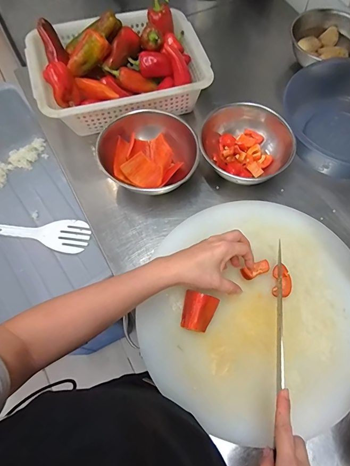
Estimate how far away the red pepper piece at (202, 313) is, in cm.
44.4
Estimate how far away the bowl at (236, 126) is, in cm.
55.9
